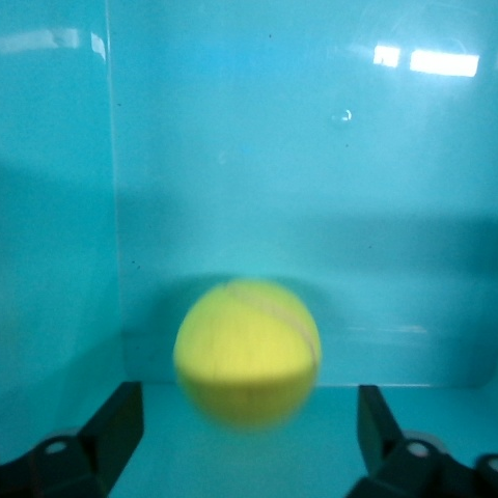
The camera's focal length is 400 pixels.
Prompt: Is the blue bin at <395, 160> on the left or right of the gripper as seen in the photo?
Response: Right, no doubt.

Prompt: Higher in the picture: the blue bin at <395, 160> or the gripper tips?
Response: In the picture, the blue bin at <395, 160> appears higher than the gripper tips.

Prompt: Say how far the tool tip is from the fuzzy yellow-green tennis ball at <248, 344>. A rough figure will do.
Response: Looks like 3 cm.

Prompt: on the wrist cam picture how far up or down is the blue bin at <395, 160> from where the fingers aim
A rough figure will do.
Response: Offset is 10 cm up.

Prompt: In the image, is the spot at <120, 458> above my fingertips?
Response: No.

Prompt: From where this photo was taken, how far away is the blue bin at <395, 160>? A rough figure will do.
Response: The depth is 20 cm.

